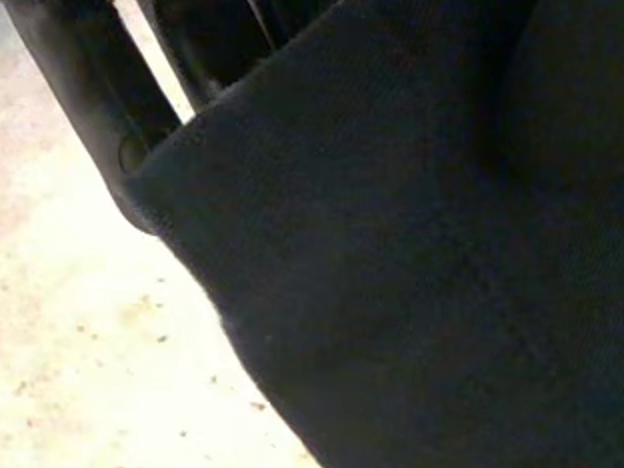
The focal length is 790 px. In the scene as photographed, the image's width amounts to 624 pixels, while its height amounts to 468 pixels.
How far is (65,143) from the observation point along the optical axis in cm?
101.5

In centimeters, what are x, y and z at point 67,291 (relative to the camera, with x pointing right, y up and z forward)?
(-25.5, -5.9, 84.3)

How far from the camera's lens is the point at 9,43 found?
1.228 metres

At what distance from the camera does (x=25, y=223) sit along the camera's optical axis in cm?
93.9

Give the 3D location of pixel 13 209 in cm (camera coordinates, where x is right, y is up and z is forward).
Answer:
(-35.6, 3.1, 96.5)

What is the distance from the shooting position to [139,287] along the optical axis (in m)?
0.810

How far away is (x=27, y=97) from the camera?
1.117 m

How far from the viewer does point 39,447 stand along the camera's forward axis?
2.395 feet

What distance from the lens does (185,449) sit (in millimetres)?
675

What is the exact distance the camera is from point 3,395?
78.4cm

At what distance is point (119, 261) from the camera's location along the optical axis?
0.843 m
